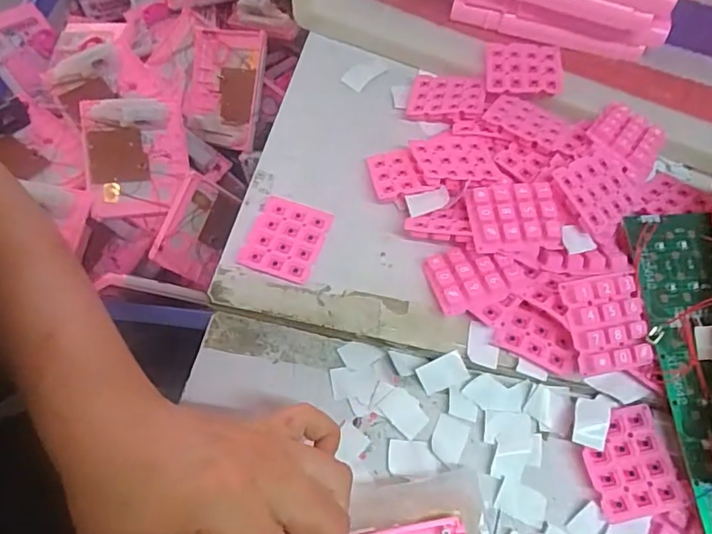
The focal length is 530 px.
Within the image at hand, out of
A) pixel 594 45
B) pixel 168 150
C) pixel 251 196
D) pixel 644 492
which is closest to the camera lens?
pixel 644 492

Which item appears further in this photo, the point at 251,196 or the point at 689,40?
the point at 689,40

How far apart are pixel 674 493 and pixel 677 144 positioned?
10.10 inches

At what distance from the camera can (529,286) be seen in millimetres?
343

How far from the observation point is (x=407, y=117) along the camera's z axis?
16.95 inches

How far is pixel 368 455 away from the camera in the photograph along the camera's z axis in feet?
1.063

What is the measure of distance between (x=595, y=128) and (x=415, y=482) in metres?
0.276

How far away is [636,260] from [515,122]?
5.40 inches

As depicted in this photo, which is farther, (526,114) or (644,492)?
(526,114)

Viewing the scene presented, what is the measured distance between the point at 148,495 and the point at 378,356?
173 mm

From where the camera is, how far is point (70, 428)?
22.8 centimetres

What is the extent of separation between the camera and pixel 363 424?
33.1 cm

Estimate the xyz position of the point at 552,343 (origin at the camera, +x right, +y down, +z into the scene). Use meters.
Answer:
(0.125, 0.049, 0.335)

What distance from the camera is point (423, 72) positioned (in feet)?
1.499

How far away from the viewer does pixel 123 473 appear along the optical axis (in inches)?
8.45

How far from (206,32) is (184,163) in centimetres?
20.3

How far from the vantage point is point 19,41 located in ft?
2.744

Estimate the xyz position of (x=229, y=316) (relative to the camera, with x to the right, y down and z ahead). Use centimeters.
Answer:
(-8.6, 3.4, 36.1)

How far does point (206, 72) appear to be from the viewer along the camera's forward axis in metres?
0.801

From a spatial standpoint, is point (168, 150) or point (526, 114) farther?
point (168, 150)

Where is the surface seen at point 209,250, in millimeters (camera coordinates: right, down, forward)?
(-201, -22, 729)

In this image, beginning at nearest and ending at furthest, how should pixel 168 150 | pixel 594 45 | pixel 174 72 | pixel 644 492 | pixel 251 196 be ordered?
pixel 644 492
pixel 251 196
pixel 594 45
pixel 168 150
pixel 174 72

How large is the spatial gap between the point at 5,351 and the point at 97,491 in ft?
0.306
